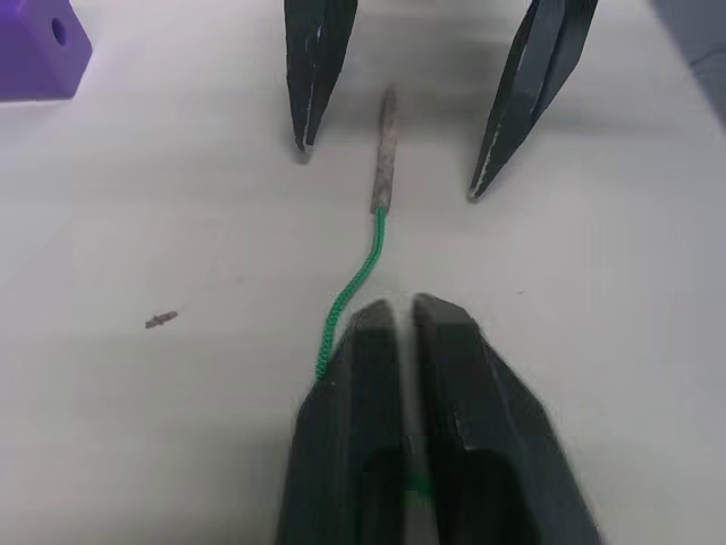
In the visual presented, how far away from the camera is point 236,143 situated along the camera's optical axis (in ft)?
0.431

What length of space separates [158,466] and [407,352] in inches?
2.12

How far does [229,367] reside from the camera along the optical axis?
9.5cm

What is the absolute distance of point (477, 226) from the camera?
115 mm

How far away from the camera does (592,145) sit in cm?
13.0

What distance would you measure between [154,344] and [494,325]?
75 millimetres

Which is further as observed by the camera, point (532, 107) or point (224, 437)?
point (532, 107)

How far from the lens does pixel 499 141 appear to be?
10.8 centimetres

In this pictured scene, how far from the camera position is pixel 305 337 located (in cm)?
9.8

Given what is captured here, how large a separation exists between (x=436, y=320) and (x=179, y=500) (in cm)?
5.7

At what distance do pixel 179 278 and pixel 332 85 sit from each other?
6.7 cm

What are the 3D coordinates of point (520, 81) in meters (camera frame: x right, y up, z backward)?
(0.037, 0.045, -0.105)

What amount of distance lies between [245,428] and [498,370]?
5.0 cm

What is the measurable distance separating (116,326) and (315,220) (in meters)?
0.053

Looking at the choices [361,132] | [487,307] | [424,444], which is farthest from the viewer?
[361,132]

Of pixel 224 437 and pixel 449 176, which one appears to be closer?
pixel 224 437

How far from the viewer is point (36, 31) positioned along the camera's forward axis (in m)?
0.130

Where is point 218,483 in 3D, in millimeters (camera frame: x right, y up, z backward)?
(-27, -39, -82)

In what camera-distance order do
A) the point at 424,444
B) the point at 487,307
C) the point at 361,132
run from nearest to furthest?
the point at 424,444 < the point at 487,307 < the point at 361,132

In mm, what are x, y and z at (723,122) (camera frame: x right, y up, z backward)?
(112, 46, -137)

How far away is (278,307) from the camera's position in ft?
0.335

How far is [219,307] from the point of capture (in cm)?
10.3

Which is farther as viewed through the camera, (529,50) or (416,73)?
(416,73)
